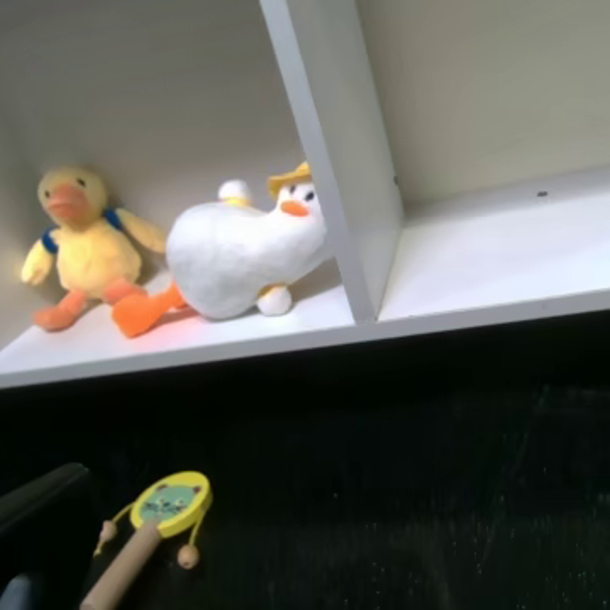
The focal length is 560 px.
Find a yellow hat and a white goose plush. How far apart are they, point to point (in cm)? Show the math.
Yellow hat: at (277, 178), depth: about 35.7 cm
White goose plush: at (243, 251), depth: about 34.3 cm
Gap across the image: about 5.2 cm
Depth gap = 35.7 - 34.3 = 1.4 cm
Distance = sqrt(gap across the image^2 + depth gap^2) = sqrt(5.2^2 + 1.4^2) = 5.4 cm
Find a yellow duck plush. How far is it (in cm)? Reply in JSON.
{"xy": [88, 243], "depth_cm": 45.0}
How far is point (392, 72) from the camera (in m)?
0.430
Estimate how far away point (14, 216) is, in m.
0.467
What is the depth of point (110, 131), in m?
0.462
